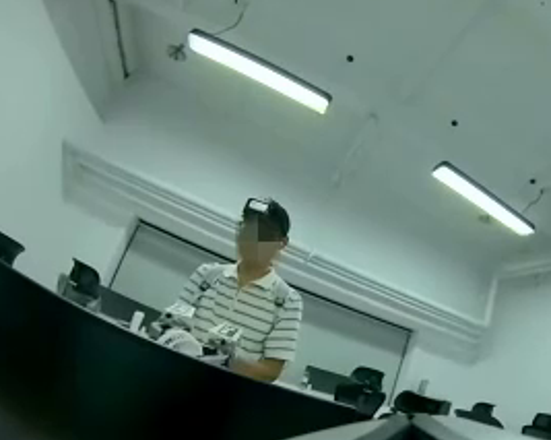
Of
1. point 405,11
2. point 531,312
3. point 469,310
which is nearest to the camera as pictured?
point 405,11

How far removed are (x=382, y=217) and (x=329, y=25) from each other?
6.962 feet

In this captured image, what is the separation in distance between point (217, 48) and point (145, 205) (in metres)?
1.772

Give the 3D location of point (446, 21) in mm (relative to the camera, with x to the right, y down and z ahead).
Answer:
(1055, -1442, 1793)

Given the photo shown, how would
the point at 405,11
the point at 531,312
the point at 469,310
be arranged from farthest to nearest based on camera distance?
the point at 469,310, the point at 531,312, the point at 405,11

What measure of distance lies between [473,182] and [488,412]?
259.6 centimetres

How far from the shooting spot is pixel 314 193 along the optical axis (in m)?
3.579

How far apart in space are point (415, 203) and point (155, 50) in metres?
3.484

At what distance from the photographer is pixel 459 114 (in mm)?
2347

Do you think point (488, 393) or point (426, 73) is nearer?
point (426, 73)

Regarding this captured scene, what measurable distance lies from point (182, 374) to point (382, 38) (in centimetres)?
261.0

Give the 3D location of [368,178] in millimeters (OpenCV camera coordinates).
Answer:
(1066, -510, 3611)

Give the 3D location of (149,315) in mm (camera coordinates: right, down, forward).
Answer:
(-1396, 973, 3441)

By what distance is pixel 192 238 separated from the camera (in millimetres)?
3644

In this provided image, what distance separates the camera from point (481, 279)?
11.026 feet

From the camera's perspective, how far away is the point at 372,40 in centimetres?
226.7

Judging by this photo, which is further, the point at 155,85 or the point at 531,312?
the point at 155,85

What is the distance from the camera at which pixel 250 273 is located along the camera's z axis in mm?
1236

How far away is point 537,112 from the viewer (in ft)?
6.044

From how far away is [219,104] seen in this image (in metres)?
3.812

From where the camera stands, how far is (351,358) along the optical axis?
3.434 metres

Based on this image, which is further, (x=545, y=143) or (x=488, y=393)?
(x=488, y=393)

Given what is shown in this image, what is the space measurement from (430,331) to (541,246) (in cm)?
181.3
